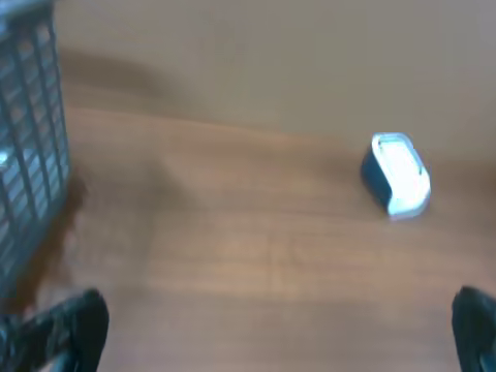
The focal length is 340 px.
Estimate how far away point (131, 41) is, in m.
0.575
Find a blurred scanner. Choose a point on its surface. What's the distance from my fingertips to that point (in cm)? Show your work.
Where the fingertips would meet: pixel (278, 305), depth ~ 9.5 cm
Blurred scanner: pixel (397, 176), depth ~ 56.9 cm
Ahead = object depth - fingertip depth = 56.9 - 9.5 = 47.4 cm
Right of the fingertips ~ 19.6 cm
Down from the fingertips ~ -5.2 cm
Straight-line distance = sqrt(ahead**2 + right**2 + down**2) = sqrt(47.4**2 + 19.6**2 + (-5.2)**2) = 51.6 cm
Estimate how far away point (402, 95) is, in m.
0.671
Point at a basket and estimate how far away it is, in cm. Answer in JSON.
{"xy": [7, 146], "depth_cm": 30.2}
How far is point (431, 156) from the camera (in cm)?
76.9
